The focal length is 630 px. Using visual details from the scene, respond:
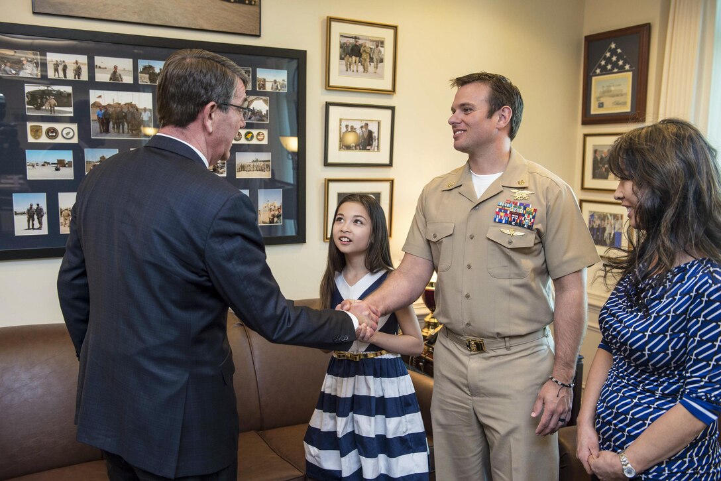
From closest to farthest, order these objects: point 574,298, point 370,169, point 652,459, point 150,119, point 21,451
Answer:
point 652,459
point 574,298
point 21,451
point 150,119
point 370,169

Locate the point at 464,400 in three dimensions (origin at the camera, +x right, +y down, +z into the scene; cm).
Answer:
(38, 58, 226)

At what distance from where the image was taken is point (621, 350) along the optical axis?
1729mm

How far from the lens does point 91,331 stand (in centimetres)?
174

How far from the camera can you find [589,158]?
14.5 ft

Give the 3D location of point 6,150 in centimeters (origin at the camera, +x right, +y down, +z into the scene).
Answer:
(-164, -42, 290)

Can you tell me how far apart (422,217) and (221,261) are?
1.07m

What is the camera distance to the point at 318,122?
3643 mm

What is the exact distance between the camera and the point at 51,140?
2996 millimetres

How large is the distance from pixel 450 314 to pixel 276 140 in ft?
5.46

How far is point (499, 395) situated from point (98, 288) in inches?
53.0

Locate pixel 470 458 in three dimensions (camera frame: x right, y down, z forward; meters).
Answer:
(0.40, 0.80, 2.29)

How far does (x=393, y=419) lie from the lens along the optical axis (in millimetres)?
2443

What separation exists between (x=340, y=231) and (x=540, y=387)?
100cm

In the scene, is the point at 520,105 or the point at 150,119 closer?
the point at 520,105

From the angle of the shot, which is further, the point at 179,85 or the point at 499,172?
the point at 499,172

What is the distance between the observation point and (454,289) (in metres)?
2.30

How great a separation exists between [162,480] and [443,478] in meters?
1.11

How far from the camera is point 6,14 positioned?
2855 mm

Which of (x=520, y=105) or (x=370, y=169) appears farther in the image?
(x=370, y=169)

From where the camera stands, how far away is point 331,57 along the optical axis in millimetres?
3592

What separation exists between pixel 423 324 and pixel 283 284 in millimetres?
1009

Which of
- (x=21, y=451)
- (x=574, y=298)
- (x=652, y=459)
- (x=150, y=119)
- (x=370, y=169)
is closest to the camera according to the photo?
(x=652, y=459)
